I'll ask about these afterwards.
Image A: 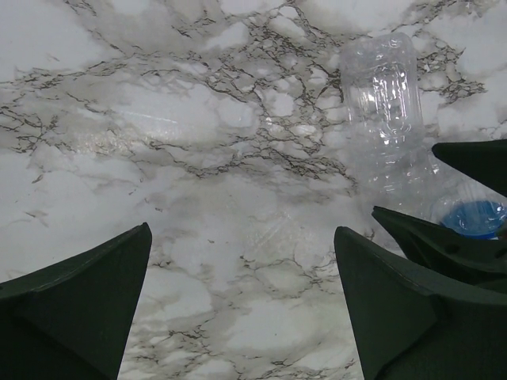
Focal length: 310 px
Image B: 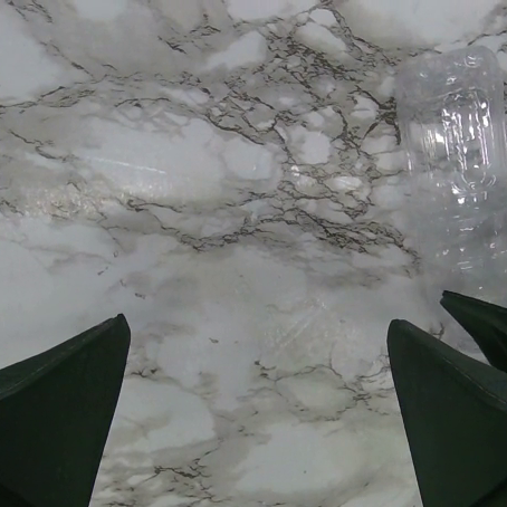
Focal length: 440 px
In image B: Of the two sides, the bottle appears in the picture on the right.
